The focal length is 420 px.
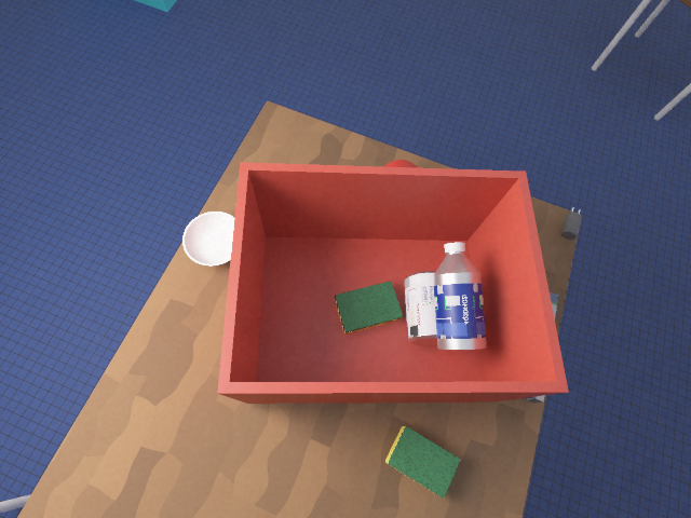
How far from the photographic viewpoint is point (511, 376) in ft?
2.00

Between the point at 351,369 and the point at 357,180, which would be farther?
the point at 351,369

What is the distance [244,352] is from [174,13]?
209.4 cm

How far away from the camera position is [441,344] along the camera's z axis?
61.0cm

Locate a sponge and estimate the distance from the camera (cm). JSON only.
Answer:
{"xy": [367, 308], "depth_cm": 71.0}

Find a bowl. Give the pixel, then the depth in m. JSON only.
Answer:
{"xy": [209, 239], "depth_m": 0.761}

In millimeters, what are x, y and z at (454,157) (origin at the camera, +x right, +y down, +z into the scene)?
(473, -445, 1841)

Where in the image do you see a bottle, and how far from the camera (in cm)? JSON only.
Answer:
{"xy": [459, 302], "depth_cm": 59.5}

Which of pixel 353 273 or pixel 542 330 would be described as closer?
pixel 542 330

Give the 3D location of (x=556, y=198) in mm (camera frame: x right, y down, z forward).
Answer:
(899, -260, 1798)

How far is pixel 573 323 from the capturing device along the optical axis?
1.60 m

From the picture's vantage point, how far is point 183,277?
736mm

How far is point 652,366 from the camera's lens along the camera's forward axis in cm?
155.5

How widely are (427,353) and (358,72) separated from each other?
1.64 m

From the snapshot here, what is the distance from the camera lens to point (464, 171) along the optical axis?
1.945ft

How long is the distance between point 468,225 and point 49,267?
1.53 metres

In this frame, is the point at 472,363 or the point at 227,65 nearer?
the point at 472,363

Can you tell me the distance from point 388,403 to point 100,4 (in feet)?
7.68

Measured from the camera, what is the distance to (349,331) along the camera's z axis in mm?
697

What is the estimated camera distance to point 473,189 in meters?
0.62
